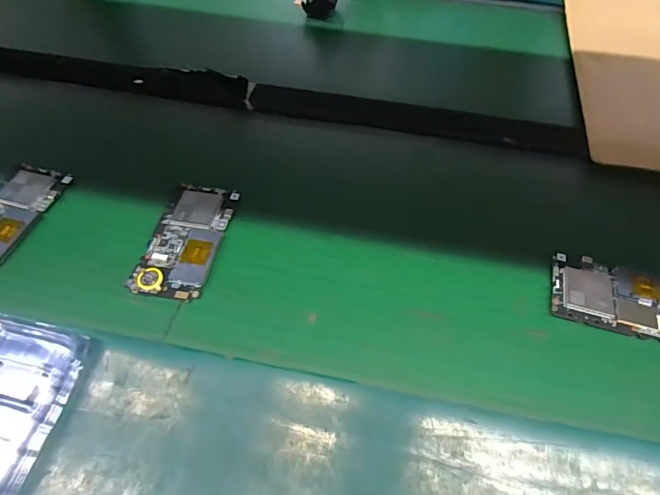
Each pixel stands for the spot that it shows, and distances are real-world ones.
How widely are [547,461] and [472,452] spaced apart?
5.1cm

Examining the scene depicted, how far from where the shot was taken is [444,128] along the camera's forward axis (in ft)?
1.77

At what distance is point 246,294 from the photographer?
0.36m

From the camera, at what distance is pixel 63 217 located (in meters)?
0.45

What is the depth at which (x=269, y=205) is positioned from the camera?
0.45m

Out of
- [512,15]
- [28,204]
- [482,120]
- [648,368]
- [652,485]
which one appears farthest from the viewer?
[512,15]

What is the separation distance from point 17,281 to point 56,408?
0.530 feet

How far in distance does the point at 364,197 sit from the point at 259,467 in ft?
1.01

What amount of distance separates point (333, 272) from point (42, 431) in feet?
0.78

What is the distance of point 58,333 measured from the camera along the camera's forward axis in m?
0.34

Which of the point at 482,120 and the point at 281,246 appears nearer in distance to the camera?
the point at 281,246

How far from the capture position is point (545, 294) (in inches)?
14.46

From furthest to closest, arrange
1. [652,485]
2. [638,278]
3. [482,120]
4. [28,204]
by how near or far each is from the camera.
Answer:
[482,120] > [28,204] > [638,278] > [652,485]

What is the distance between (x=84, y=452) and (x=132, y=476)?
0.04 metres

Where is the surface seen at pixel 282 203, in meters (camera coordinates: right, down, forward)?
(-0.050, -0.048, 0.457)

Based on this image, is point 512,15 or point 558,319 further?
point 512,15

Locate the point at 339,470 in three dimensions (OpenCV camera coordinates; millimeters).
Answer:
(8, 153, 299)

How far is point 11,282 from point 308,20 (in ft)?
1.69

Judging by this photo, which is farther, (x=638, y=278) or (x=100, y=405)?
(x=638, y=278)

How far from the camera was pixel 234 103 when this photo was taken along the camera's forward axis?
21.01 inches

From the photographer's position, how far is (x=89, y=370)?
0.34m

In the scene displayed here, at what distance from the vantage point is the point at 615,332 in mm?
345

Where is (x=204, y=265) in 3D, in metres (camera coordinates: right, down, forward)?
(-0.113, 0.015, 0.391)
